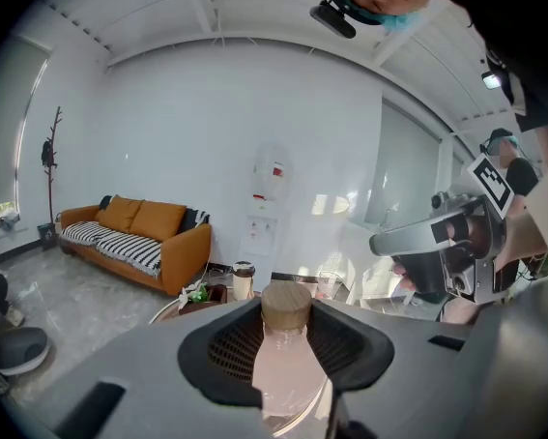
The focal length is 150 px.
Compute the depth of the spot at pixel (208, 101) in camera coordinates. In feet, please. 4.0
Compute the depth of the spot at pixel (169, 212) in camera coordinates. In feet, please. 4.0
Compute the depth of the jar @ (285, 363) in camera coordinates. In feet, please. 1.1
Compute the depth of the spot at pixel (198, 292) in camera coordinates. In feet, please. 1.4
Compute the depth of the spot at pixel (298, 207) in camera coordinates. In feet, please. 4.7
